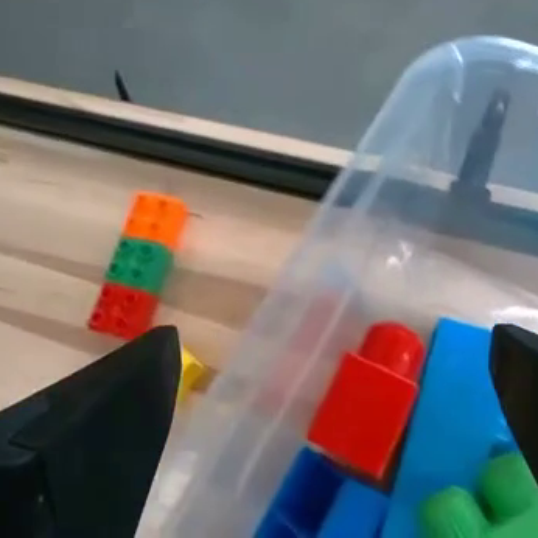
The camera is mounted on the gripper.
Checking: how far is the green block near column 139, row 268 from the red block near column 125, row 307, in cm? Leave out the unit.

2.6

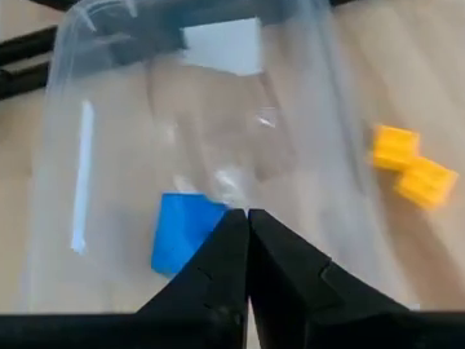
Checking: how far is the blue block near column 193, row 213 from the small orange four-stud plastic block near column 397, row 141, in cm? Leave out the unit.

18.0

